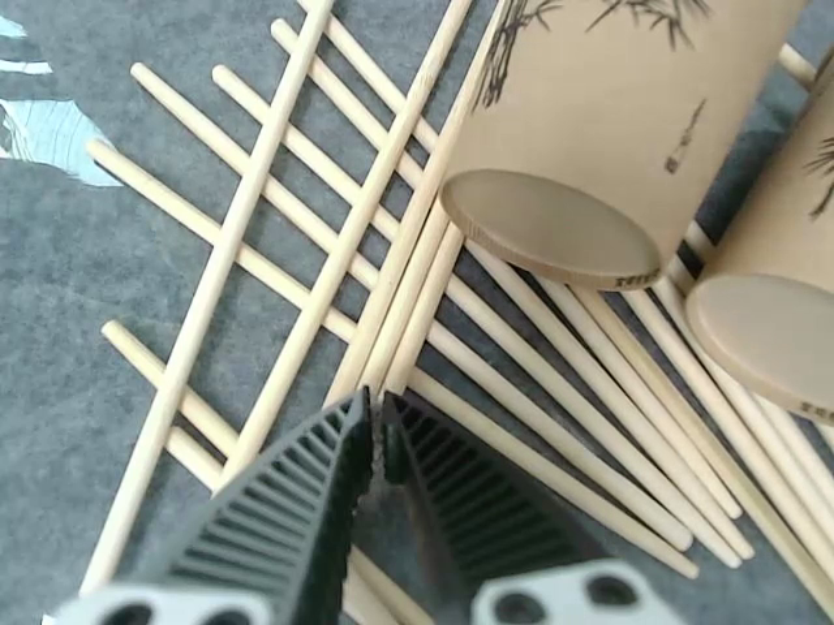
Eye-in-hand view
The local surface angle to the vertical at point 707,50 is 62°.
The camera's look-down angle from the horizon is 74°.
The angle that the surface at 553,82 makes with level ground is 40°.
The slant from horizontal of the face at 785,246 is 70°.
